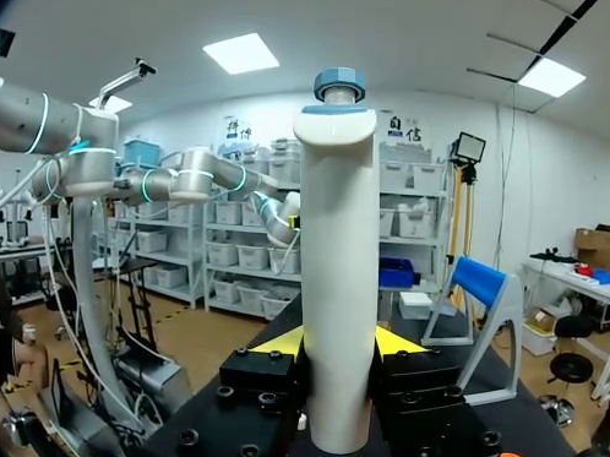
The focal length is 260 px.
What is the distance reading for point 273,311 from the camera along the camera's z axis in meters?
2.282

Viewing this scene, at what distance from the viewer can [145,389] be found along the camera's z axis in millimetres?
889

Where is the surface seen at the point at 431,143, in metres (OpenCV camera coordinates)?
(1.346, -0.936, 2.453)

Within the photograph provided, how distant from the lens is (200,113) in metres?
3.246

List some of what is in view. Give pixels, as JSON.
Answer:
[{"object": "pipette", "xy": [339, 255]}]

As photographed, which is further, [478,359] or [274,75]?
[274,75]

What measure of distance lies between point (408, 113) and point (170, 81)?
287.4 cm

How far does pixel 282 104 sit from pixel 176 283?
2.578 meters

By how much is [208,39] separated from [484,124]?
3.046m

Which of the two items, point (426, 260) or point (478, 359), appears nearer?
point (478, 359)

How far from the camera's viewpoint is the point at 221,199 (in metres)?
2.977

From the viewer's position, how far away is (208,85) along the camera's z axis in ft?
8.940

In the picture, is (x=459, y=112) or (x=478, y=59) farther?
(x=459, y=112)

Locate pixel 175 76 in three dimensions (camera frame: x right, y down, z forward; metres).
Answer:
(-1.598, -1.777, 2.401)

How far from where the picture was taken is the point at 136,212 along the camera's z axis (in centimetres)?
299.1

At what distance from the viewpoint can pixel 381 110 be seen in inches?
102.12

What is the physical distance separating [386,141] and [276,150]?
1182 millimetres

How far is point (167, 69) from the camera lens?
7.216 feet
